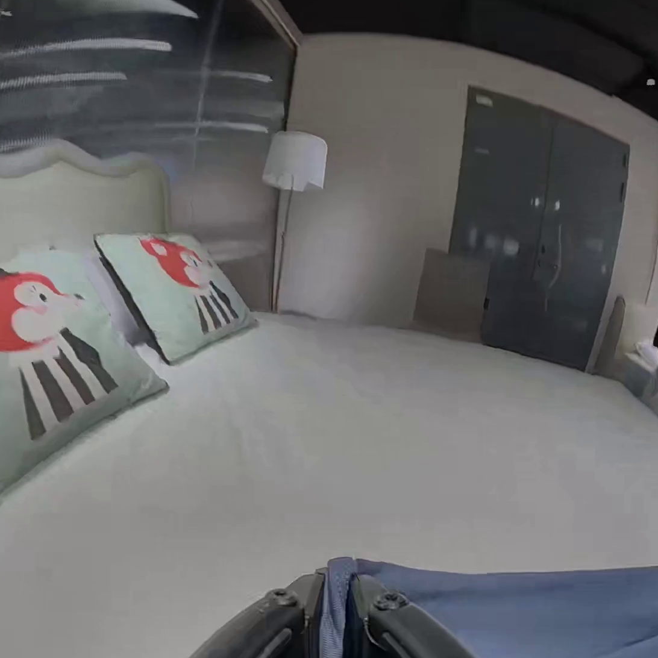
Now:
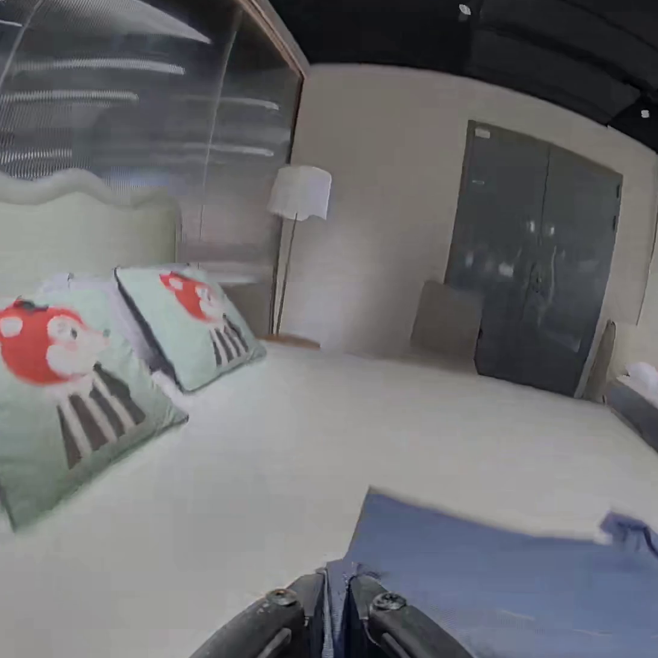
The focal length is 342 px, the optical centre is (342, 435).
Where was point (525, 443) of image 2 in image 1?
[536, 413]
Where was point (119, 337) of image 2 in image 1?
[92, 302]
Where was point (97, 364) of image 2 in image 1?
[65, 329]
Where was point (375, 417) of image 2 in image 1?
[371, 384]
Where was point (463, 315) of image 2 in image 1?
[467, 285]
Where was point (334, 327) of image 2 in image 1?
[334, 300]
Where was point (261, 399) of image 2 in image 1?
[248, 366]
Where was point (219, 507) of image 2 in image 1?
[188, 479]
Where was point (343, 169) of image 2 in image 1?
[342, 139]
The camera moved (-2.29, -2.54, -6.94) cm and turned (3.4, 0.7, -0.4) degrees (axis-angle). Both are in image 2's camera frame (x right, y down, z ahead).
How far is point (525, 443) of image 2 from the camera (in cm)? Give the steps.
Same point in image 1: (536, 413)
Lens distortion: too large to triangulate
Depth by eye ≈ 78.7 cm
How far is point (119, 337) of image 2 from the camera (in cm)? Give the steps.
Same point in image 1: (92, 302)
Lens distortion: too large to triangulate
Depth by eye ≈ 57.5 cm
